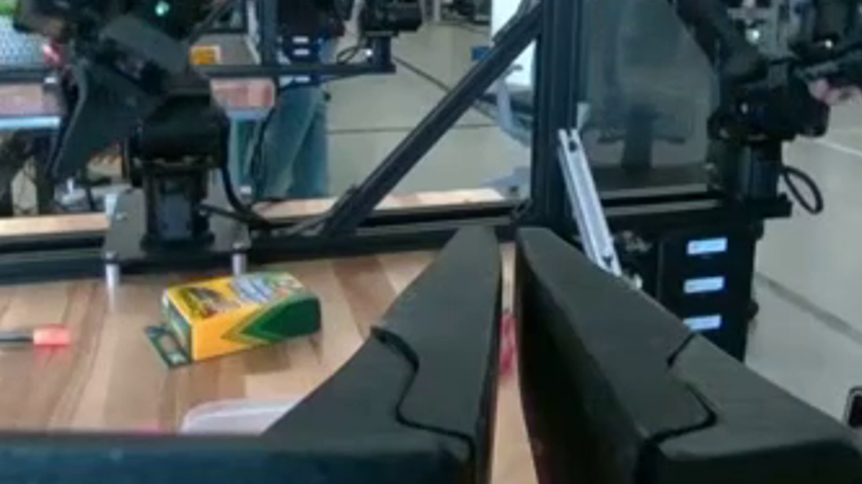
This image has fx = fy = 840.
In real life, the yellow-and-green cardboard crayon box @ (226,314) is about 10.7 centimeters long.
